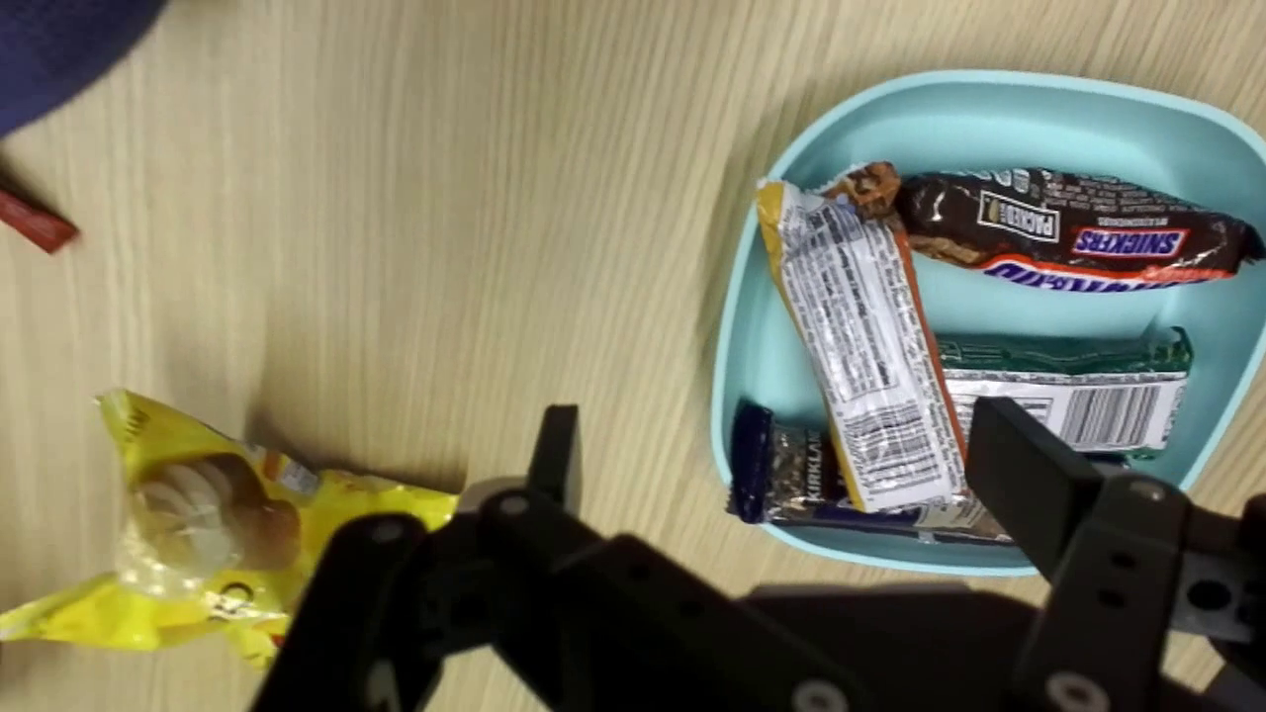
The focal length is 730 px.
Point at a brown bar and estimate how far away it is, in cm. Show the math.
Location: (1077, 223)
Edge pixels: (1070, 290), (1085, 175)
Apparent size = sqrt((1085 - 1070)^2 + (290 - 175)^2) = 116 px
Physical size ≈ 3.9 cm
Depth = focal length * physical size / apparent size = 730 * 3.9 / 116 = 24.5 cm
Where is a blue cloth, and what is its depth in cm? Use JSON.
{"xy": [58, 50], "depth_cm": 24.8}
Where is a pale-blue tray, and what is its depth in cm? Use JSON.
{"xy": [1000, 125], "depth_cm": 24.9}
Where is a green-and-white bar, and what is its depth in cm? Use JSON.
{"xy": [1102, 392], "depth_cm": 26.6}
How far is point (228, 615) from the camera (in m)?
0.25
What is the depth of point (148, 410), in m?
0.25
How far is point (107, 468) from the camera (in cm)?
32.2
